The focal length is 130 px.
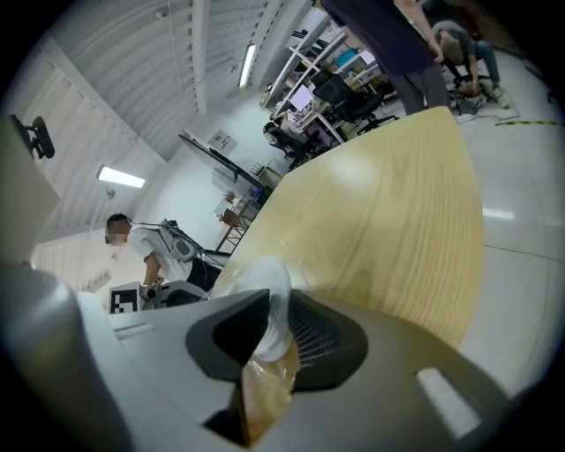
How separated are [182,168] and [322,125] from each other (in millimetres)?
3373

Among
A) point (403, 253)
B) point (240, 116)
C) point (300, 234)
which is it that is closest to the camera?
point (403, 253)

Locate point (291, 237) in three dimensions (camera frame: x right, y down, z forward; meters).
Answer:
(0.021, 0.027, 0.262)

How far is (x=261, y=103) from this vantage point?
9.856 feet

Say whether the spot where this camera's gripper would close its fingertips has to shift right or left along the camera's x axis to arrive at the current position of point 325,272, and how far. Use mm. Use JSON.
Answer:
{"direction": "right", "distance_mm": 60}

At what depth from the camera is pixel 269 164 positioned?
334.9 centimetres

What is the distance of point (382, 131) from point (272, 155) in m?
3.596

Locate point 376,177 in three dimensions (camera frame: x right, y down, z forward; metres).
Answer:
(0.138, -0.066, 0.163)

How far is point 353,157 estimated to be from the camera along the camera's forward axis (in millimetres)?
238

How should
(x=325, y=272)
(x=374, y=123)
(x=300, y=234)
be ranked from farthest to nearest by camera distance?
(x=374, y=123)
(x=300, y=234)
(x=325, y=272)

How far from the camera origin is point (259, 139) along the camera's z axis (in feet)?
10.461

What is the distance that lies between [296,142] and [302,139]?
118 mm

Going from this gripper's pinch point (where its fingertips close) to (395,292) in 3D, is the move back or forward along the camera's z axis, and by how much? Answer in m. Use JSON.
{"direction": "back", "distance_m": 0.026}

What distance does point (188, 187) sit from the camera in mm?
2765

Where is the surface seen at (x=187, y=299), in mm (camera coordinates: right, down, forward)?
(-183, 149, 208)

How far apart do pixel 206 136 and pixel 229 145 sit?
2.037 feet

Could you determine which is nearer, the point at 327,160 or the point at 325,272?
the point at 325,272

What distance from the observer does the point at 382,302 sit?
3.32 inches

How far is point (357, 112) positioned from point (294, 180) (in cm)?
163.9

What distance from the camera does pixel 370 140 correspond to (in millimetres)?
218

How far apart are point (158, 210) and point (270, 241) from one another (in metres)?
3.665

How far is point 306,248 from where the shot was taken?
0.672 ft

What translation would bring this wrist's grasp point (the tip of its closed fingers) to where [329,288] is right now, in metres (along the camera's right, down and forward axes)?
(0.060, 0.018, 0.027)

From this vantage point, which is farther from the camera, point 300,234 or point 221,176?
point 221,176

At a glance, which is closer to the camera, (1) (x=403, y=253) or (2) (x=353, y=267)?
(1) (x=403, y=253)

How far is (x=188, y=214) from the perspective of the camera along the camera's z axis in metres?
2.816

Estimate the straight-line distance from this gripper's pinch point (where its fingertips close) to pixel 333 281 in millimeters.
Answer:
72
